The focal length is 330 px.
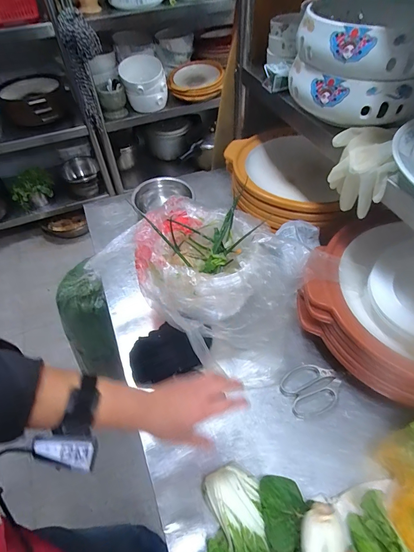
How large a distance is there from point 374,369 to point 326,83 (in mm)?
499

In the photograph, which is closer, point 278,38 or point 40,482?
point 278,38

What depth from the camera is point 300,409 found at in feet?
1.997

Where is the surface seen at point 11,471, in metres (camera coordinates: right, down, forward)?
(-0.685, 0.682, 1.138)

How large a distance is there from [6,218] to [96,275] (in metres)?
1.181

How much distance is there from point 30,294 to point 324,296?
5.683 ft

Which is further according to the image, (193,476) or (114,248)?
(114,248)

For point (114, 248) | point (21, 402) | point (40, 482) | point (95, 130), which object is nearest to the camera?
point (21, 402)

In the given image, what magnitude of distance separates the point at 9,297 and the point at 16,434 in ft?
5.882

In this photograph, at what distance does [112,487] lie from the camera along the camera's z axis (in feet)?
4.018

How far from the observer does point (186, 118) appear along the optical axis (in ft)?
6.410

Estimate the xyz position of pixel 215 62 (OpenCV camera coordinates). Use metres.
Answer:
(0.047, -1.192, 1.820)

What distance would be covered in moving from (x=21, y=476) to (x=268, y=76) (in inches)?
57.37

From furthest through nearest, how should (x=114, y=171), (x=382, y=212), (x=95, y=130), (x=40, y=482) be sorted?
(x=114, y=171) > (x=95, y=130) > (x=40, y=482) > (x=382, y=212)

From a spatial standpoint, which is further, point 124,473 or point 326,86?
point 124,473

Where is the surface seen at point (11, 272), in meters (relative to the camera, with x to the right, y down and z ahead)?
(-1.236, -0.021, 2.052)

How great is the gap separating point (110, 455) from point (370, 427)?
42.11 inches

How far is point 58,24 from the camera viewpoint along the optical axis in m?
1.279

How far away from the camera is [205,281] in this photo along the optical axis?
1.937ft

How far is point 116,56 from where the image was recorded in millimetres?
1732

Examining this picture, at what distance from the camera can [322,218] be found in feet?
2.397

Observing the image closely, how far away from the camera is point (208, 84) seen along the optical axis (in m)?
1.764

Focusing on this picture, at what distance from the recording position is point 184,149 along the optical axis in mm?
2207
